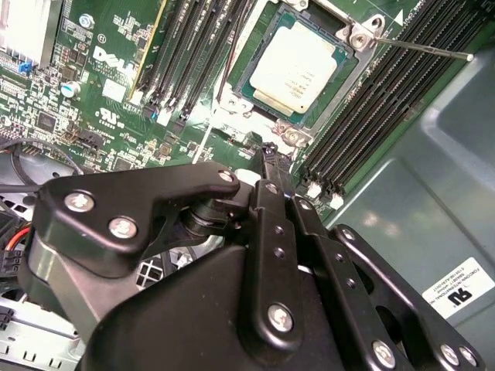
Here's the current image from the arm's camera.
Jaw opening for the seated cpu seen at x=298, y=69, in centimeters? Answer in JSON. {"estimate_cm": 4.3}
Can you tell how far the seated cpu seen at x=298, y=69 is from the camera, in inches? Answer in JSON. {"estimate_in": 7.2}
